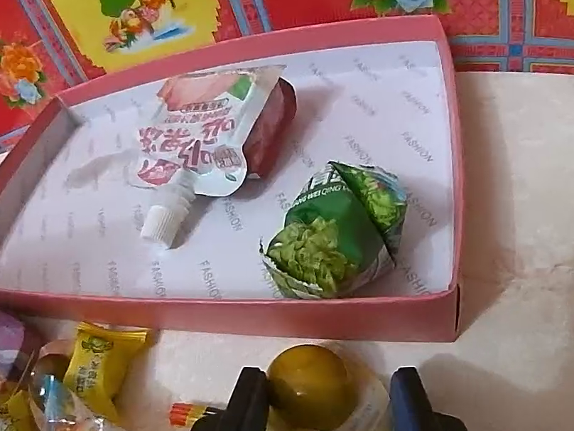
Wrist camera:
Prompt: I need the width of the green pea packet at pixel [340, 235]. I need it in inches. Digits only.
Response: 1.5

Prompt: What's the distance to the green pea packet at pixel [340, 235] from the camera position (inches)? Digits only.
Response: 5.0

